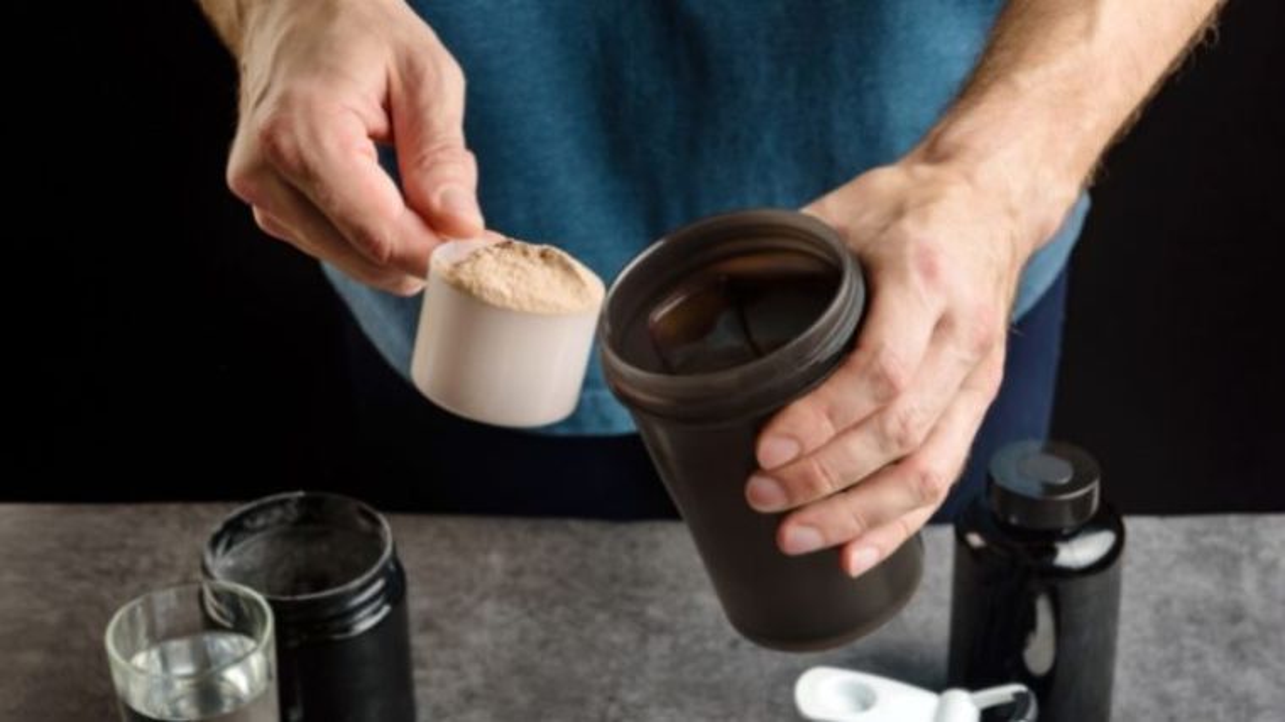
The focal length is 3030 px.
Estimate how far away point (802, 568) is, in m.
1.161
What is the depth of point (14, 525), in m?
1.456
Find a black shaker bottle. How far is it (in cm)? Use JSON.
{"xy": [724, 389], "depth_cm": 107.5}
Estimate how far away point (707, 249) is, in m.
1.144
